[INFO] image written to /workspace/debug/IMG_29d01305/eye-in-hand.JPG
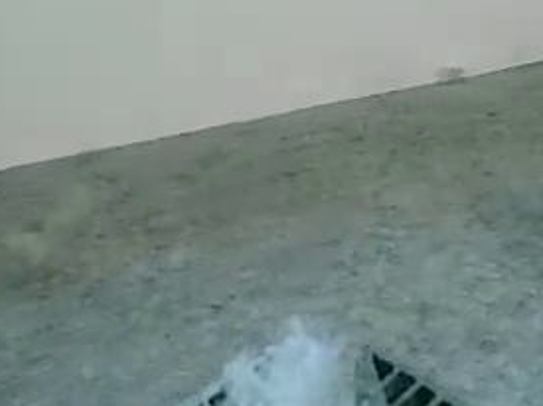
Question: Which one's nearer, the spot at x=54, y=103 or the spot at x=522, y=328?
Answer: spot at x=522, y=328

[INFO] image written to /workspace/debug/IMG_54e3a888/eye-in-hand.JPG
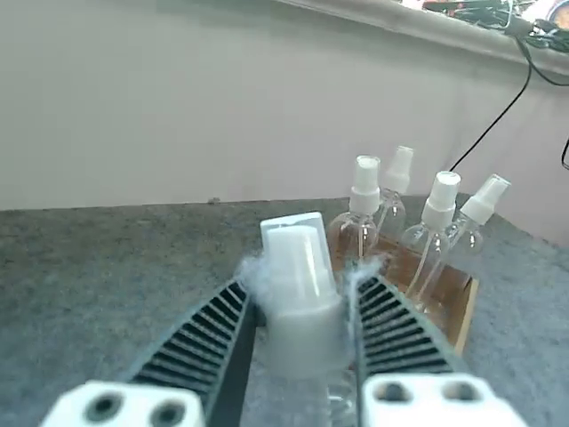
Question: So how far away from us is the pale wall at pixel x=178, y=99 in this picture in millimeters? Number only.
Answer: 486

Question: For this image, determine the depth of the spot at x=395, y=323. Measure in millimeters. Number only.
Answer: 96

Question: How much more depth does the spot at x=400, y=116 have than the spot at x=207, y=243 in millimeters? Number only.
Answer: 186

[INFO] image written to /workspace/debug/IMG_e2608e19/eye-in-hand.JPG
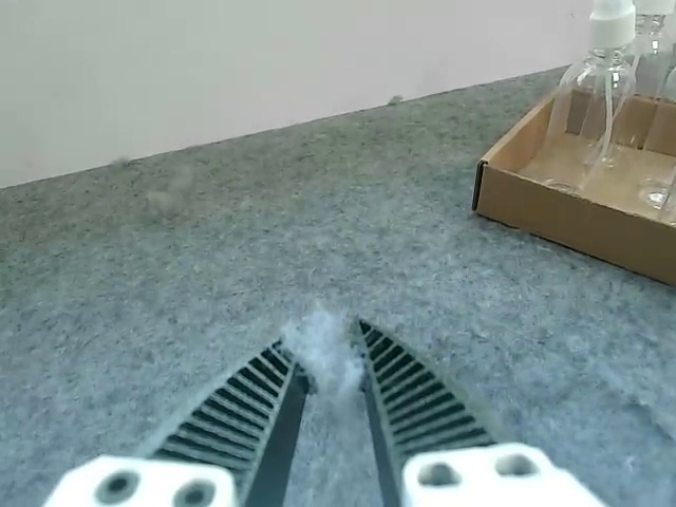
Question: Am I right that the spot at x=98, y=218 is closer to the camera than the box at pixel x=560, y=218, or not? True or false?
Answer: false

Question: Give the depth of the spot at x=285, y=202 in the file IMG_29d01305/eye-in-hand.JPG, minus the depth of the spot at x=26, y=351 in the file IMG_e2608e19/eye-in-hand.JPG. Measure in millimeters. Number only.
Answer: 150

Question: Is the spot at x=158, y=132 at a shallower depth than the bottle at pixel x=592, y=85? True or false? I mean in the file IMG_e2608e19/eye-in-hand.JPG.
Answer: false

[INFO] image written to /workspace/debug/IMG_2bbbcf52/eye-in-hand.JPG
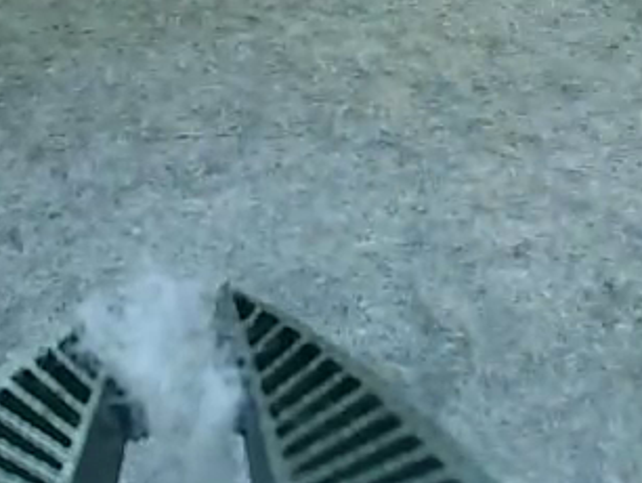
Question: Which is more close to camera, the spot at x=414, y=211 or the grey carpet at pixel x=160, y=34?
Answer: spot at x=414, y=211

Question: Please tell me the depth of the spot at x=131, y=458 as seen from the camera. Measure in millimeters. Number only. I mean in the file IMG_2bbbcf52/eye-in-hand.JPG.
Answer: 215

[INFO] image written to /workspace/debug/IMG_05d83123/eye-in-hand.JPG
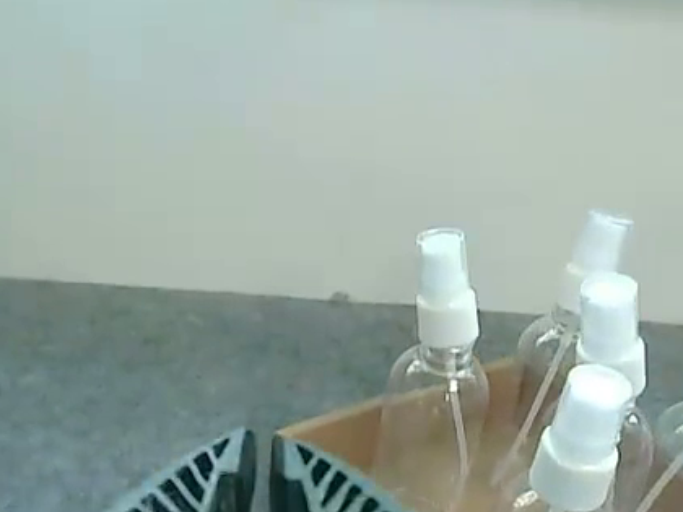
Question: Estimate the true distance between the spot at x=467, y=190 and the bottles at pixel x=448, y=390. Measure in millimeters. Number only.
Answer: 213

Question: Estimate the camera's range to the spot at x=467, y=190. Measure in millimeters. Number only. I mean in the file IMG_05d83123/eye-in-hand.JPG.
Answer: 468

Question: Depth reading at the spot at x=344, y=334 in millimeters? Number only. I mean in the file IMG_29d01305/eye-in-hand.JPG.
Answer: 332

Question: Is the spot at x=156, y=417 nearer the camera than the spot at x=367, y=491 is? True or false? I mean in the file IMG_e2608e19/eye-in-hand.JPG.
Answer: false

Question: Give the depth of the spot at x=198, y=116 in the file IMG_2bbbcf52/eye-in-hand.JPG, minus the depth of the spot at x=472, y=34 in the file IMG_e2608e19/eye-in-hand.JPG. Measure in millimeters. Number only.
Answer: -170

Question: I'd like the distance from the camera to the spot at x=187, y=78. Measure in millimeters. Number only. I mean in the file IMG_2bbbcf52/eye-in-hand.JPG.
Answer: 301

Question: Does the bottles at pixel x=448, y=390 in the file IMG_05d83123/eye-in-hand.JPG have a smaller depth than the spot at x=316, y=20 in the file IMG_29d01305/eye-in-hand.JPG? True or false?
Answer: true

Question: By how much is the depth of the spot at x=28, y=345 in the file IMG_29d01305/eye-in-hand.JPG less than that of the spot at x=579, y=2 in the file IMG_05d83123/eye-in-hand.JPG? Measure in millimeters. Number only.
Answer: 72

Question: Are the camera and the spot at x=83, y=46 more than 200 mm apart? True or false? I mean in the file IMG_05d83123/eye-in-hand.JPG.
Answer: true

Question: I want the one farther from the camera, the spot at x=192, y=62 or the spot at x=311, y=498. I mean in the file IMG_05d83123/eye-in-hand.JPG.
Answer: spot at x=192, y=62

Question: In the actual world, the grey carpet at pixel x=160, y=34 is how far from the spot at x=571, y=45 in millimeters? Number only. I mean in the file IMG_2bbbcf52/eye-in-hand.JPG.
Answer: 135

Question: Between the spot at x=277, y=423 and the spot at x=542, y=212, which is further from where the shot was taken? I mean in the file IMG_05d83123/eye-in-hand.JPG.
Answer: spot at x=542, y=212

